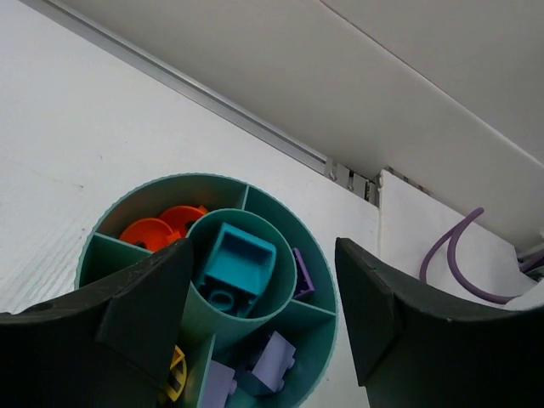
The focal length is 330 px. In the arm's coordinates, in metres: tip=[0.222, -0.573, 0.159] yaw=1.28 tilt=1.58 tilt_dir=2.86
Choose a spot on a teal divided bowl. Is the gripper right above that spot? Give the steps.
Teal divided bowl: pixel (212, 335)
Spot straight below the gripper: (236, 275)
Offset right in the image ≈ -0.004 m
Offset up in the image ≈ -0.026 m
Image right, in the arm's axes = (cos(yaw), sin(yaw)) = (cos(1.28), sin(1.28)) = (0.287, 0.958)
Image up, in the arm's axes = (-sin(yaw), cos(yaw)) = (-0.958, 0.287)
Move = offset right · image right + offset up · image up = -0.004 · (0.287, 0.958) + (-0.026) · (-0.958, 0.287) = (0.024, -0.011) m
Target = tip + move = (0.222, -0.573) + (0.024, -0.011) = (0.246, -0.584) m
Distance to move = √(0.024² + (-0.011)²) = 0.026 m
Lined up (within 0.02 m)? 0.026 ≥ 0.02, so no
